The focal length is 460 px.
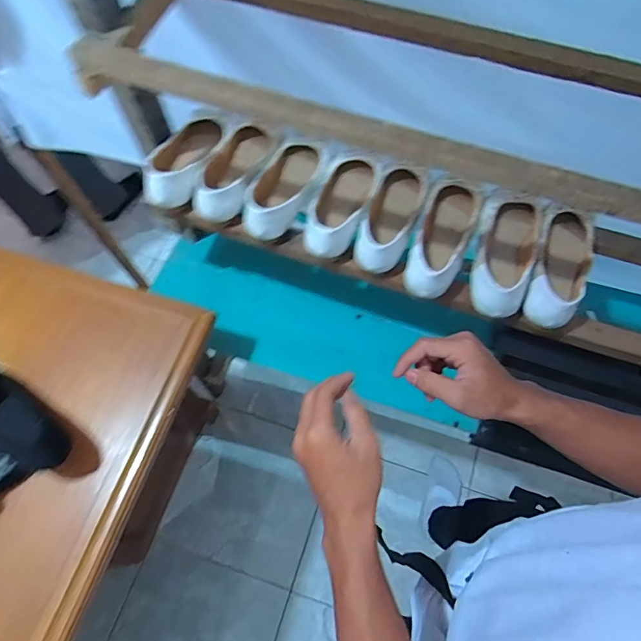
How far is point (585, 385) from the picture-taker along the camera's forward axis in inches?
34.07

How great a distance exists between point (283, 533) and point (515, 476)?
2.258 ft

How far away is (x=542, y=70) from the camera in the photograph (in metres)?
0.527

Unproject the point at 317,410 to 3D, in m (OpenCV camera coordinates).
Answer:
(-0.003, 0.079, 0.403)

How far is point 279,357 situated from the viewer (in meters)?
0.852

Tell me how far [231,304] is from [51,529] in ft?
1.458

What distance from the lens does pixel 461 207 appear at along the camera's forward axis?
0.712 meters

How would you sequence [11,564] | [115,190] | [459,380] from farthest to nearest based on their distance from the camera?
[115,190], [11,564], [459,380]

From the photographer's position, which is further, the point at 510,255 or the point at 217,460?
the point at 217,460

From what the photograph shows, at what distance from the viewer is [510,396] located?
0.430 m

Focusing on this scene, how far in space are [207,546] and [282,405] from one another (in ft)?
1.416

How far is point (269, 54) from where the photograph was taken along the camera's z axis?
676 millimetres

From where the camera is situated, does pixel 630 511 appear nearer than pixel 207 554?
Yes

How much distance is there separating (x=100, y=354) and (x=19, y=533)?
252mm

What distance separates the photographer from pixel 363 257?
631 mm

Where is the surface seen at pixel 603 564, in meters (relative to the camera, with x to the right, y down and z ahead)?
(0.181, 0.157, 0.289)

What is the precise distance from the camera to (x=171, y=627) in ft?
3.918

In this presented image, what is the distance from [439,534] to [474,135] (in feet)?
3.091

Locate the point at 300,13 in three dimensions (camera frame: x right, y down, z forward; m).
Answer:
(-0.024, -0.374, 0.568)

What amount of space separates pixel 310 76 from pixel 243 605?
1.250 meters

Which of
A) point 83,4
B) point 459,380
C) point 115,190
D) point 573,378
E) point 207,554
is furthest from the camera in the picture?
point 115,190

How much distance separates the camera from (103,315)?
714 millimetres

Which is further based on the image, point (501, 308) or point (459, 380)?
point (501, 308)
